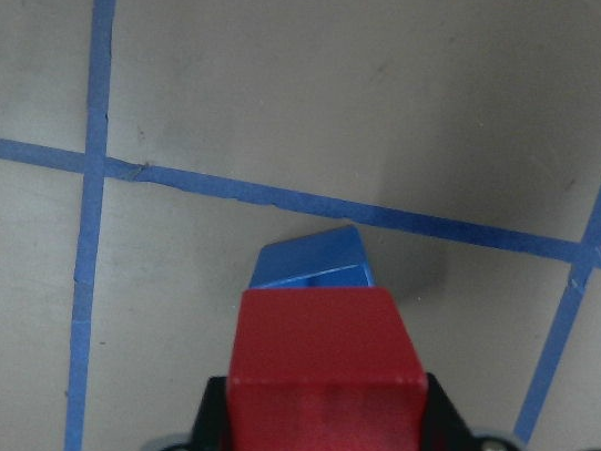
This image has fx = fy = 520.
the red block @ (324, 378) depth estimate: 12.4 cm
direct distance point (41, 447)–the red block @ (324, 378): 24.1 cm
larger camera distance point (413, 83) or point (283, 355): point (413, 83)
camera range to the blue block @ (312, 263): 21.3 cm
